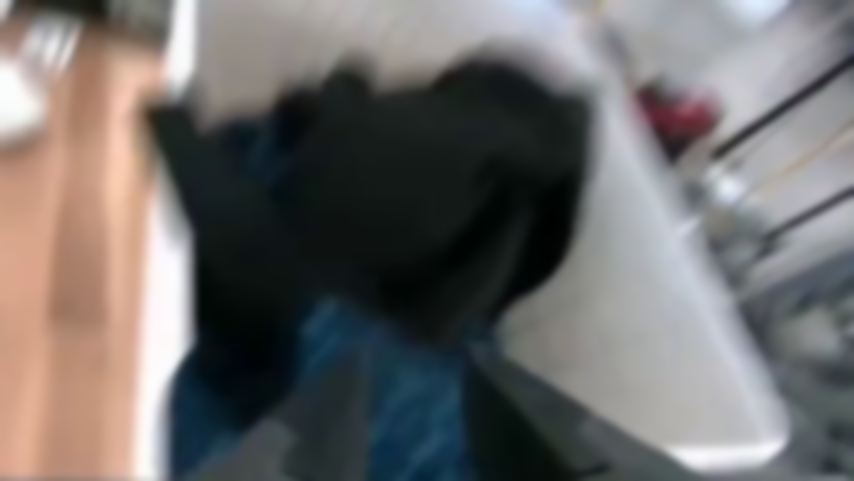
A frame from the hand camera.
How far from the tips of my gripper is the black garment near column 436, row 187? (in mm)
137 mm
